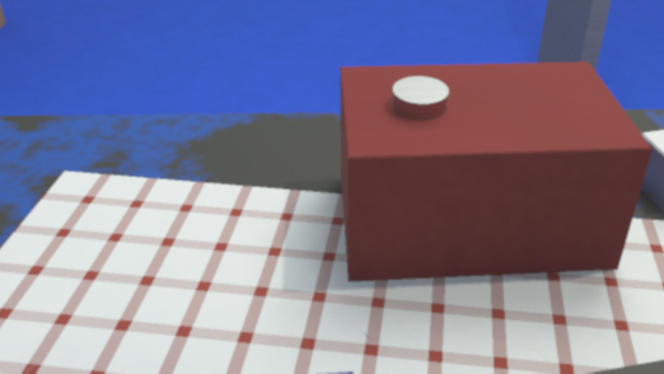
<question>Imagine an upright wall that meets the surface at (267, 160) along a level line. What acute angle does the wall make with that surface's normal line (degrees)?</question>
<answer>0°.</answer>
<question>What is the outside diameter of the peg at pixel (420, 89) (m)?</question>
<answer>0.020 metres.</answer>
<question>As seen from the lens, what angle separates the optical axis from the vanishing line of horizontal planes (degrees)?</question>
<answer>37°.</answer>
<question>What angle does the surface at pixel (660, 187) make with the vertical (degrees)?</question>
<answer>0°.</answer>
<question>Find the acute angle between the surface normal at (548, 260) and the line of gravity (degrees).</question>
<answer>90°.</answer>
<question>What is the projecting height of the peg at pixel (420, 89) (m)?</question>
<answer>0.007 metres.</answer>
